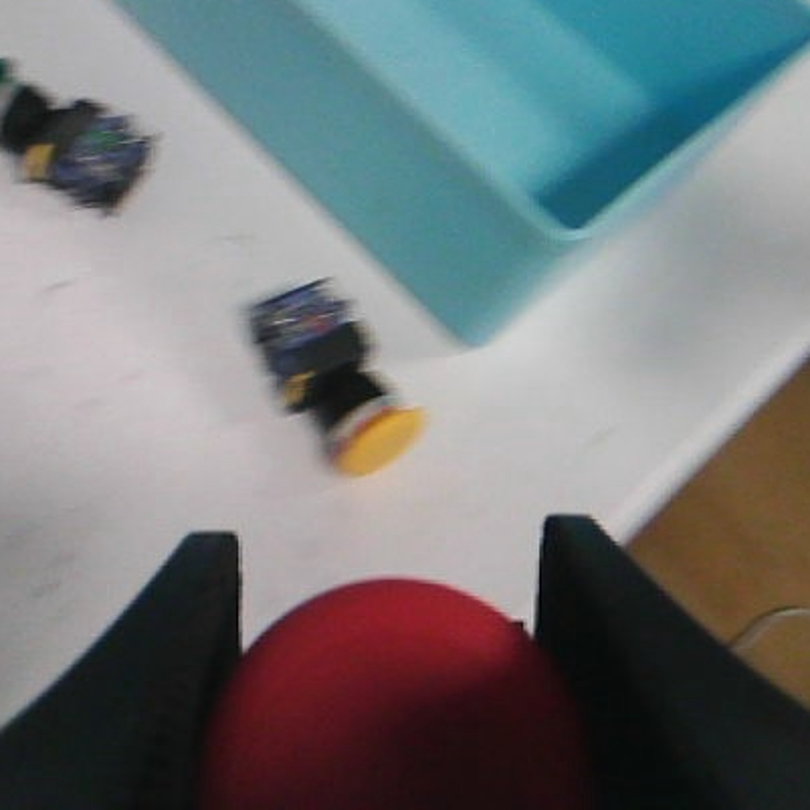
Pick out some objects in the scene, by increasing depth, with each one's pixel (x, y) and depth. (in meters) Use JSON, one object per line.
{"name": "black plastic part", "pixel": [338, 394], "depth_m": 0.384}
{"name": "small bottle", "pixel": [308, 338], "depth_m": 0.390}
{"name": "black plastic part", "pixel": [342, 350], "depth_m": 0.391}
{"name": "black plastic part", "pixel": [61, 128], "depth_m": 0.414}

